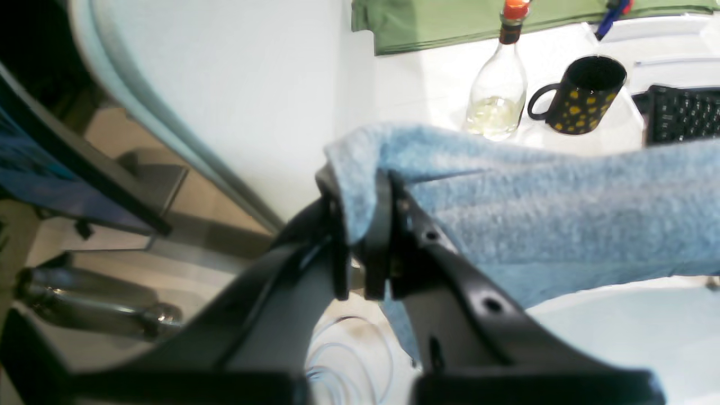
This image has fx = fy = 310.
(1) How far off is the surface at (649, 109) from whoever took this picture? (in millimeters) Number only.
Solution: 515
(2) I want to know how far the black keyboard @ (681, 112) is from the camera. (in millimeters) Number only.
Solution: 492
(3) Find the distance between the dark spotted mug @ (579, 96) and the camera. (in millimeters) Number only.
Solution: 466
(4) camera to the surface at (669, 372) distance pls
(in millimeters) Number only.
Solution: 350
